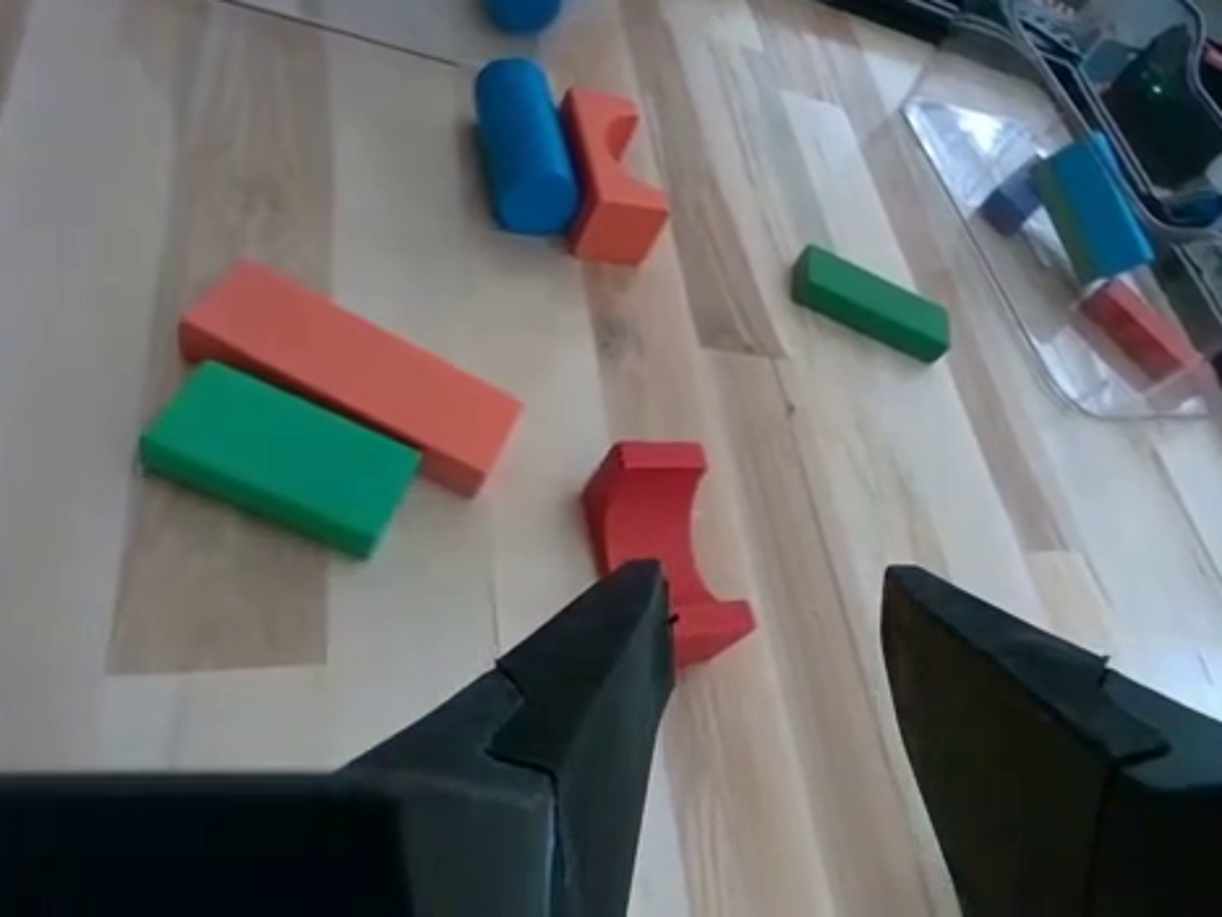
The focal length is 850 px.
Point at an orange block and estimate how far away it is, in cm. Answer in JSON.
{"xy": [262, 325], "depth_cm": 23.0}
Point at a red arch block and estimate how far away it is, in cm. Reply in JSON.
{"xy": [641, 489], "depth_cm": 25.0}
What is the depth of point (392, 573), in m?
0.227
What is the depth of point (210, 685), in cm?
19.4
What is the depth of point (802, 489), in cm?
30.9
